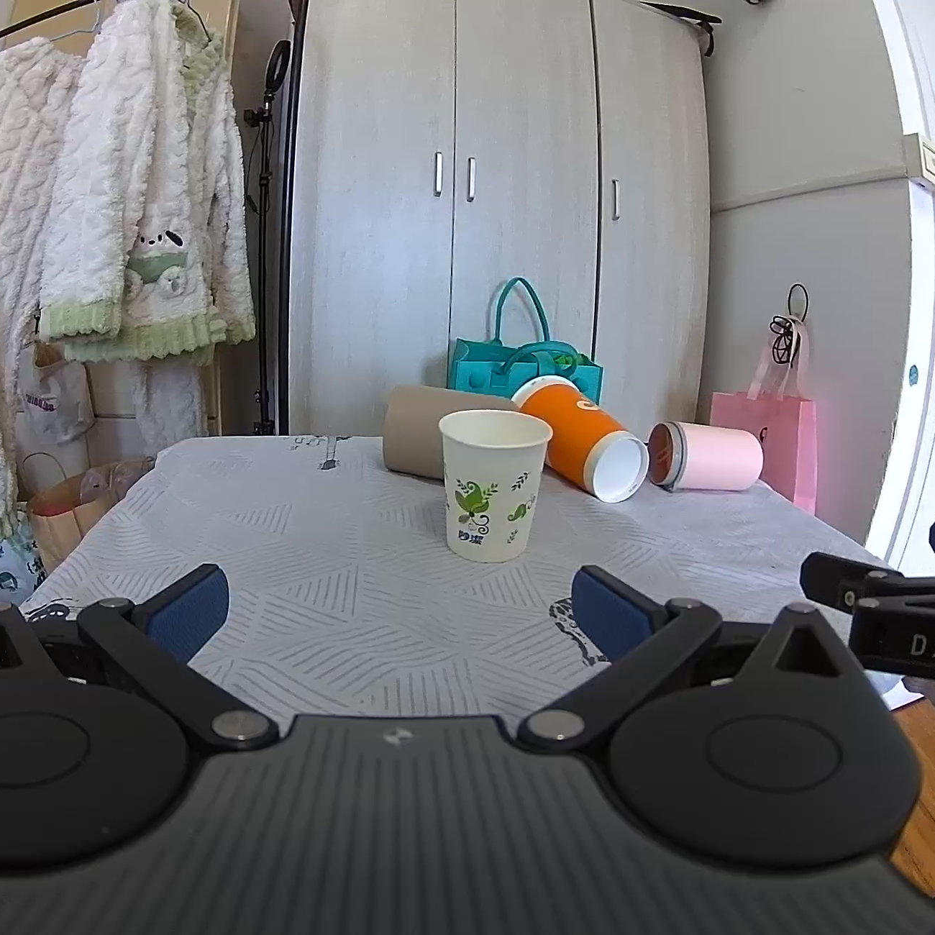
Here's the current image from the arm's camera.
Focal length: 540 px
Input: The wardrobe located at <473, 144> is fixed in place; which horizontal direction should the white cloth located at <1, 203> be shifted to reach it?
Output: Right.
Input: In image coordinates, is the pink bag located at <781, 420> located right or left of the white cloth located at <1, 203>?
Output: Right.
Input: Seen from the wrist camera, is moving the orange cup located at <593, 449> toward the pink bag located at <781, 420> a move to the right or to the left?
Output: Right.
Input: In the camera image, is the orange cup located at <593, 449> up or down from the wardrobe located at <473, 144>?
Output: Down.
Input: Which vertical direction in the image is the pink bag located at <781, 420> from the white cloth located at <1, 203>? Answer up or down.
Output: Down.
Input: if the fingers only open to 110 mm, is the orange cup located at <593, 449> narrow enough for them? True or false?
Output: True.
